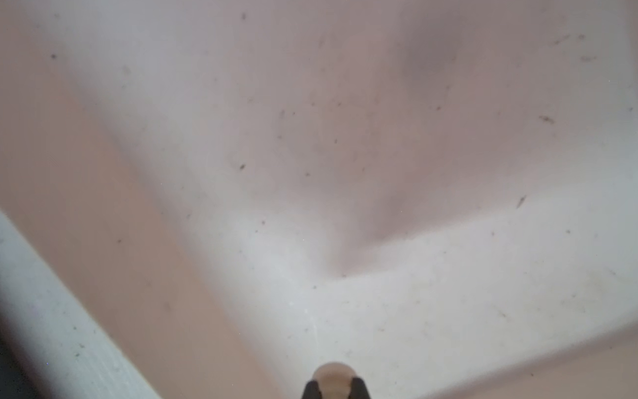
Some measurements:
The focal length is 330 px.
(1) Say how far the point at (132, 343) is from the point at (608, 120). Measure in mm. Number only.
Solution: 168
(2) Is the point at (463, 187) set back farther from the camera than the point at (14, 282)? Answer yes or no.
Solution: no
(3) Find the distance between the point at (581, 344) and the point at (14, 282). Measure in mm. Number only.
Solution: 244
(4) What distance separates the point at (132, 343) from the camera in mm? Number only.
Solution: 106
